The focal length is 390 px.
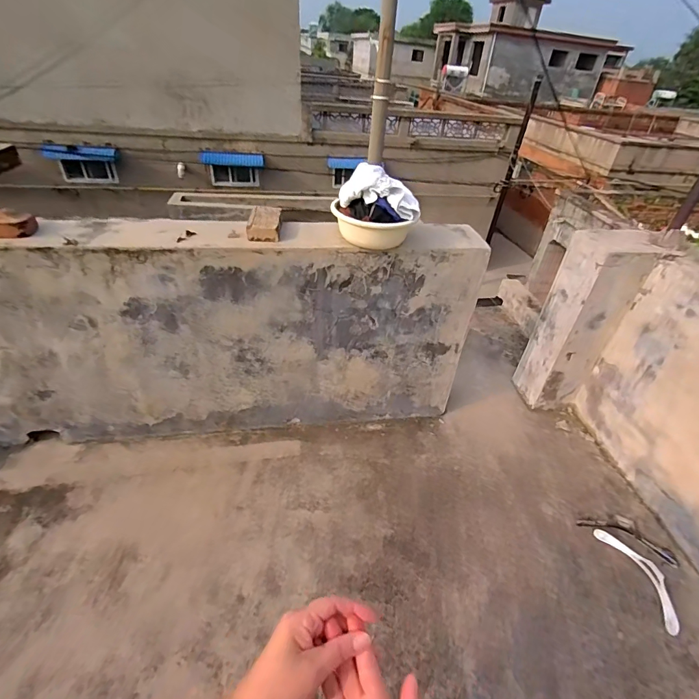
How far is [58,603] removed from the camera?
4.284 feet

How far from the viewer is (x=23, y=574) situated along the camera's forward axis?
135.7cm

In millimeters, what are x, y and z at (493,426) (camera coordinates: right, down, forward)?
(777, 414, 2038)

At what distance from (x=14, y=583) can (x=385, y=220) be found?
68.36 inches

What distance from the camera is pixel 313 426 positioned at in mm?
2007

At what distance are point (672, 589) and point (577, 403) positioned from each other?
927 millimetres

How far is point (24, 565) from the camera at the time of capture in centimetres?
138.4

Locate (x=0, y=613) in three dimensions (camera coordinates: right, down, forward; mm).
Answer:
(-1110, 843, 1291)

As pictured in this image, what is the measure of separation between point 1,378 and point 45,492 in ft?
1.593

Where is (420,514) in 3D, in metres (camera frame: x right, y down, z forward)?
(0.304, 0.693, 1.612)

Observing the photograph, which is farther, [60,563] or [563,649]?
[60,563]

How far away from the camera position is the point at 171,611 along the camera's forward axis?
129.5 centimetres

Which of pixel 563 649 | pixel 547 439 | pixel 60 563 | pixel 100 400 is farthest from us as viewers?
pixel 547 439

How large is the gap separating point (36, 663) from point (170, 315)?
112.8 cm

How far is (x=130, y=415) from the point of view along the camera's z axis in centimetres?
179.3

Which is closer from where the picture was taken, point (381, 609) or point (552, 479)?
point (381, 609)

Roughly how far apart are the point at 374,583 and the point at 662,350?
155.5cm

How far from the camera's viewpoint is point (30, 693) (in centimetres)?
113.3

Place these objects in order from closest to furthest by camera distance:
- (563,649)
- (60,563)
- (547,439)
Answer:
(563,649)
(60,563)
(547,439)

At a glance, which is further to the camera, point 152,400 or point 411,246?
point 152,400

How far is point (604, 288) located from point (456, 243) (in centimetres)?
78.6

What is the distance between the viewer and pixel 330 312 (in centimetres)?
160.7

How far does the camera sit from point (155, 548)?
145.7cm
